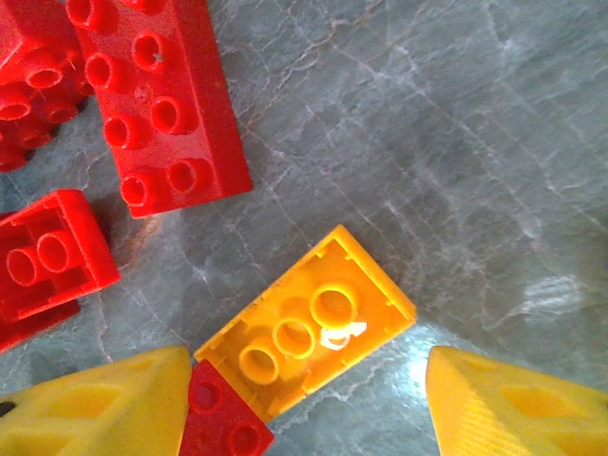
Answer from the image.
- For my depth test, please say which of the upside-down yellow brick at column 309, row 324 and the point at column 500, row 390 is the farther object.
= upside-down yellow brick at column 309, row 324
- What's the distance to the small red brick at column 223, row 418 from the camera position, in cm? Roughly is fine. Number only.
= 10
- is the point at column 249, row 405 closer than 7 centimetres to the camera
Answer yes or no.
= no
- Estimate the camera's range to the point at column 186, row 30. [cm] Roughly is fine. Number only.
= 10
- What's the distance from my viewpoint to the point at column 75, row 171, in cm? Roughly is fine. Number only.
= 13
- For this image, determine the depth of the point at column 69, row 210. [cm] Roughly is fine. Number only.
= 11
